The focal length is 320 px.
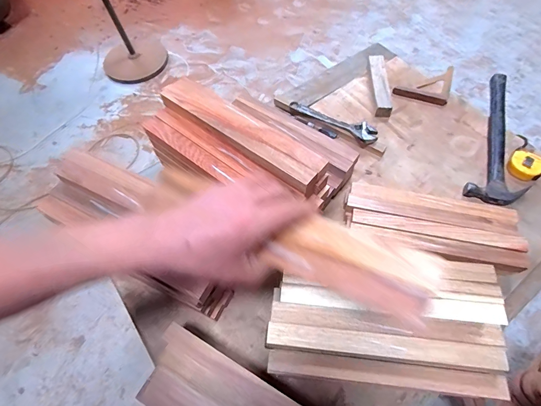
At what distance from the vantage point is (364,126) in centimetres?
80.2

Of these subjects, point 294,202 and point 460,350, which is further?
point 460,350

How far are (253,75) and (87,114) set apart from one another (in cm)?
100.3

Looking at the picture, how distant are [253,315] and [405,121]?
62.3 cm

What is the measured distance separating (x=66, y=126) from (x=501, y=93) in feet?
6.630

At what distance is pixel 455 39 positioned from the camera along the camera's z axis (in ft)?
6.951

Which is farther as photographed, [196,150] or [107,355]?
[107,355]

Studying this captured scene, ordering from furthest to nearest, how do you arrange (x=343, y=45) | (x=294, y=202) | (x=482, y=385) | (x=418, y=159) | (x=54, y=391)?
1. (x=343, y=45)
2. (x=54, y=391)
3. (x=418, y=159)
4. (x=482, y=385)
5. (x=294, y=202)

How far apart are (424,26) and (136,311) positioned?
2.470 metres

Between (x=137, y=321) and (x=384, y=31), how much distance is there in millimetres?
2300

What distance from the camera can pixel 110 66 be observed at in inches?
79.44

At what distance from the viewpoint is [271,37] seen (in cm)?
222.4

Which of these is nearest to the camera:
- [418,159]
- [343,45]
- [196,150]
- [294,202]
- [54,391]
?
[294,202]

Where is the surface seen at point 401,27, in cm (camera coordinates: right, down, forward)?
(87.9, -117.9, 217.7)

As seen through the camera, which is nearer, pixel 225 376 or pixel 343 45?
pixel 225 376

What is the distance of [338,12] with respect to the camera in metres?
2.276

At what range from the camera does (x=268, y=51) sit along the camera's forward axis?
7.275ft

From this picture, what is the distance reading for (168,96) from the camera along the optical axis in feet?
1.916

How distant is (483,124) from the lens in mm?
829

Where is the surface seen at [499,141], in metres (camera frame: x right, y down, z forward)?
(0.553, -0.148, 0.779)

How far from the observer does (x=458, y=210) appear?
2.141ft

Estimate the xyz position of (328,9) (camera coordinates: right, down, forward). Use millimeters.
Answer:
(410, -1369, 2290)

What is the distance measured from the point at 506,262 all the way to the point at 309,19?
217.0 centimetres
